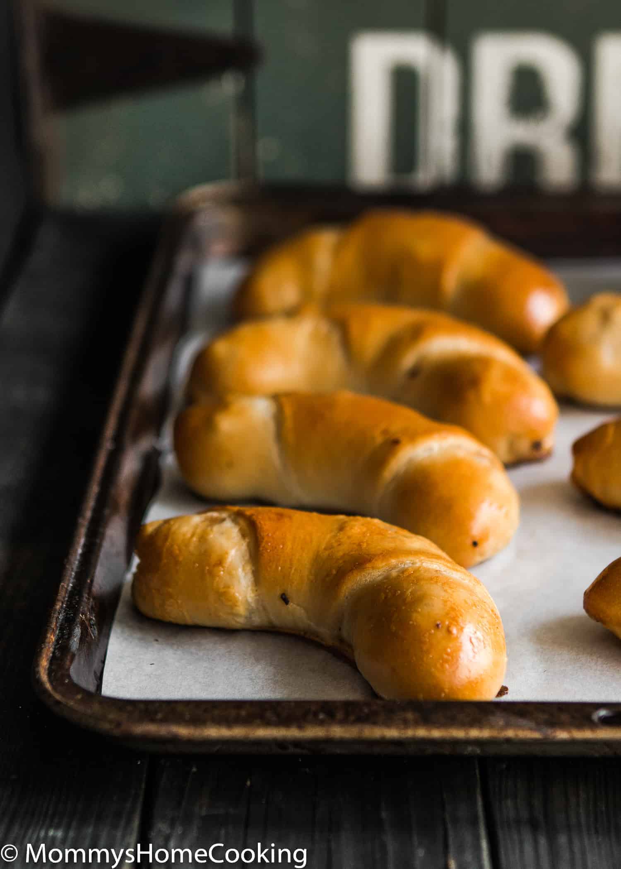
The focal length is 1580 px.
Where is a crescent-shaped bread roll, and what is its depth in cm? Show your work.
Position in the image: (330, 595)
Edge pixels: (137, 541), (503, 642)
Span in the image = √((503 - 137)² + (642 - 541)²) = 380 px
Real span ≈ 12.0 cm
Distance = focal length · real span / span in the image = 1580 · 12.0 / 380 = 49.9 cm
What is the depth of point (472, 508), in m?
0.525
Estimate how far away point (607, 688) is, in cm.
48.8
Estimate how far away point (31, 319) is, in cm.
68.8
